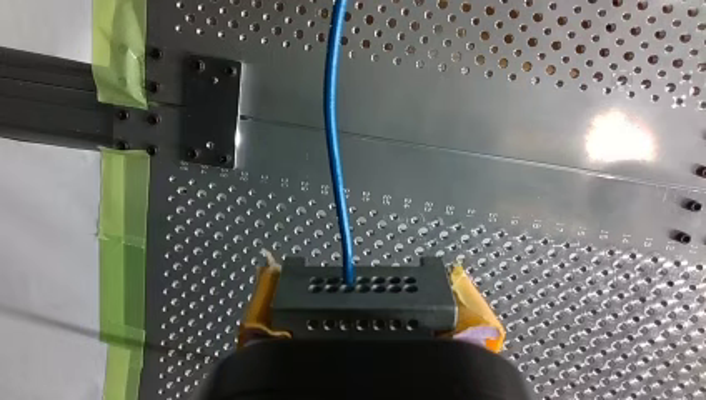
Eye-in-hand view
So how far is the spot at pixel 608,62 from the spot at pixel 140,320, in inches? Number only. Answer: 20.3
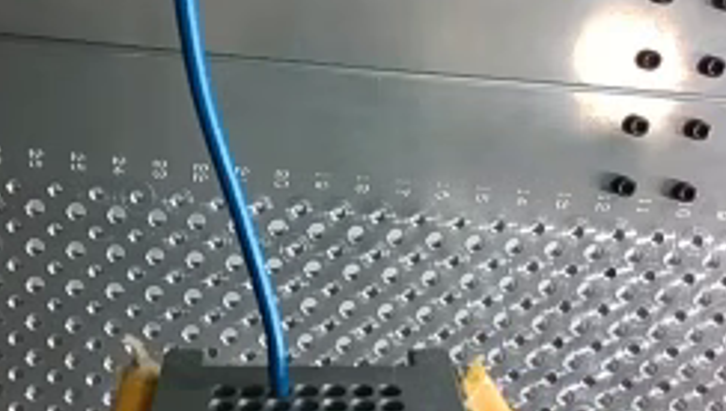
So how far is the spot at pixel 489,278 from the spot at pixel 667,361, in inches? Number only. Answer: 4.2
